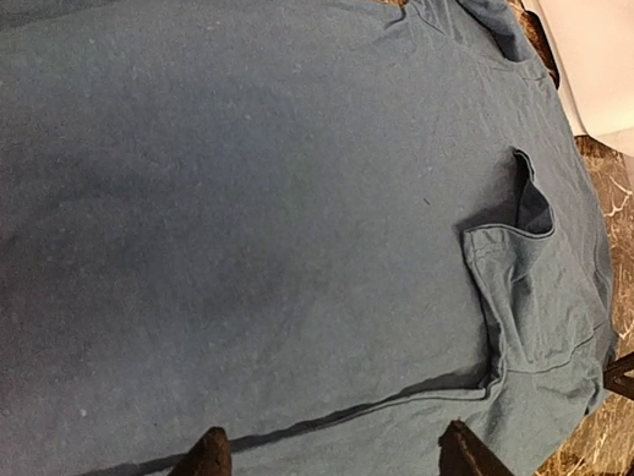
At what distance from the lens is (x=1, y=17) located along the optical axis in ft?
0.442

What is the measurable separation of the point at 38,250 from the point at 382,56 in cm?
22.8

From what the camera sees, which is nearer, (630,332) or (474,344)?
(474,344)

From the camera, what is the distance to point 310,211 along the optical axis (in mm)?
209

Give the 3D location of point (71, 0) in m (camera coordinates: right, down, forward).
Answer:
(-0.116, -0.109, 0.151)

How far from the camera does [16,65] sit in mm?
140

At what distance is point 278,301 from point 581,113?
39.8cm

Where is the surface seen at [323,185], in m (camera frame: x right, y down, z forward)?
(0.003, -0.027, 0.216)

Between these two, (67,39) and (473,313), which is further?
(473,313)

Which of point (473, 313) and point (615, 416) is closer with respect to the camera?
point (473, 313)

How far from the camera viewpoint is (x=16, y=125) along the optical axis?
0.139 metres

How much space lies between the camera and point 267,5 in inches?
8.35

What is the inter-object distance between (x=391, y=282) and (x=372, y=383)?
0.057m

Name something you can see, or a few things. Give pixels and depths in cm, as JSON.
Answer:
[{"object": "blue cloth", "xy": [252, 173], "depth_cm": 19.5}]

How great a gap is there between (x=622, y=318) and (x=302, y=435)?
474 mm

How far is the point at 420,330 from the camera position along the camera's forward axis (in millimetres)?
236

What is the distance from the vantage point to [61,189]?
14.7cm

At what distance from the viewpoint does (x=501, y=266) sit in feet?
0.917
